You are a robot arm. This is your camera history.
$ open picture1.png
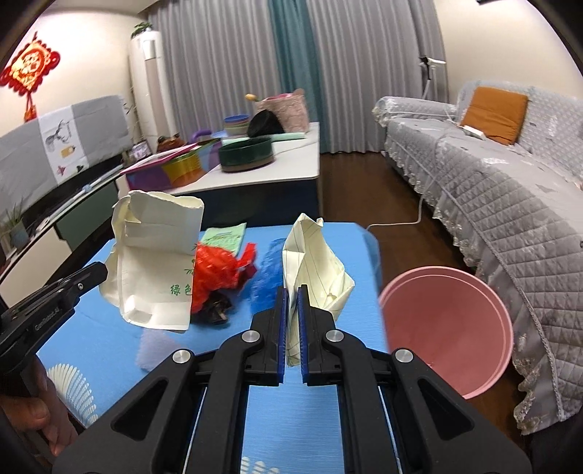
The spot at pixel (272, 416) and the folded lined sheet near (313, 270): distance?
6.6 in
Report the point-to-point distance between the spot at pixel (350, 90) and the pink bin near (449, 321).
82.3 in
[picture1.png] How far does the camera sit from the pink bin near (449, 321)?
13.8 in
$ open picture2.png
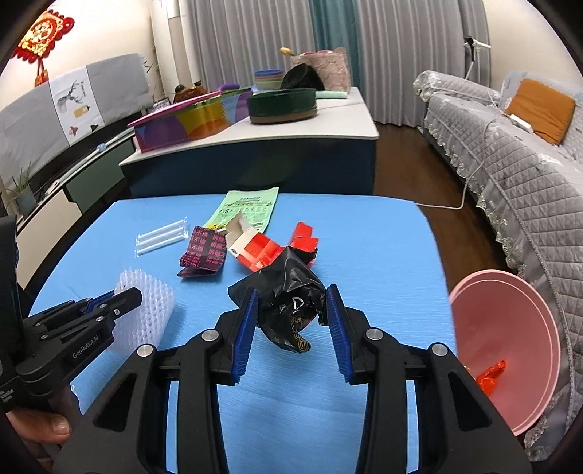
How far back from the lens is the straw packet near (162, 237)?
12.3 in
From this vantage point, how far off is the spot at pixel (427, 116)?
45.8 in
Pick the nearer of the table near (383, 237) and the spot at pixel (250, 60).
the table near (383, 237)
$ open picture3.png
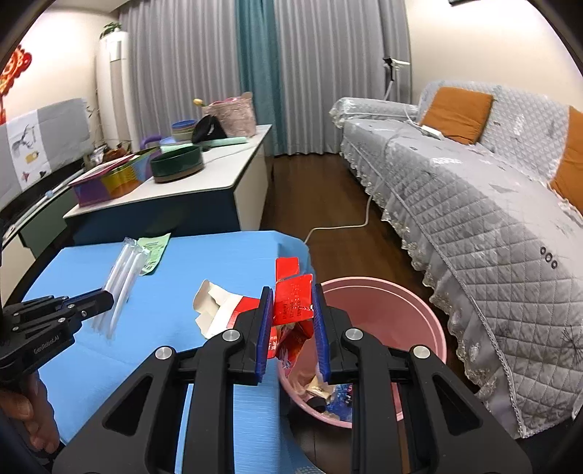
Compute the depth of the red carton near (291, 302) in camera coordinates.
4.6 in
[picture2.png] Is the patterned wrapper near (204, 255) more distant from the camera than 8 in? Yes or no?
yes
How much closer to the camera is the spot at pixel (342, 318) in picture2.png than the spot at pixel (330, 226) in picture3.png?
37.3 in
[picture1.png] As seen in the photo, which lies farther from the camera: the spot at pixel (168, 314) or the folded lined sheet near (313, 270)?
the spot at pixel (168, 314)
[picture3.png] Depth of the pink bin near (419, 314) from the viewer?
12.0 in
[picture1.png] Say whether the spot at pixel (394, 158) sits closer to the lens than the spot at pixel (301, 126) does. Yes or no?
no
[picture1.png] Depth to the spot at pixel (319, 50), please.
59.5 in
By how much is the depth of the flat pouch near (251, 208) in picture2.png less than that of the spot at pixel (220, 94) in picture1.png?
59.3 in
